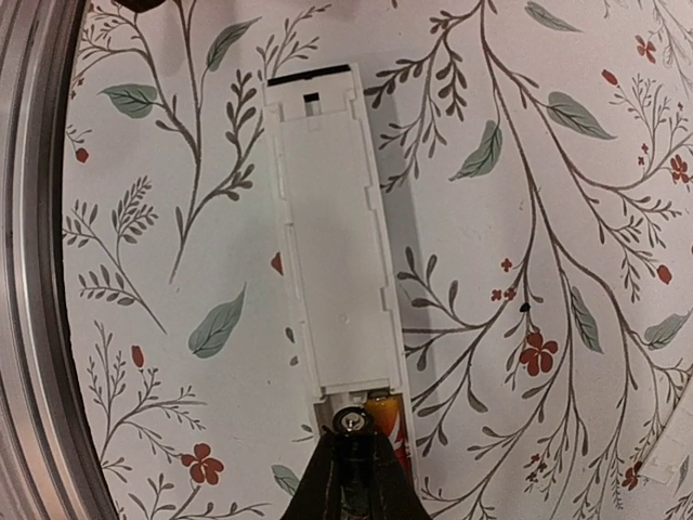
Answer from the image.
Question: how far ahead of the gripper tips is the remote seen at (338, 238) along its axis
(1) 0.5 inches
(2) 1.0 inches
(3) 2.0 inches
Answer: 2

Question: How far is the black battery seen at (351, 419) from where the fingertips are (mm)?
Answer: 11 millimeters

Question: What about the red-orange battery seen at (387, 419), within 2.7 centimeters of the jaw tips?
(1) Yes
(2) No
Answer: 1

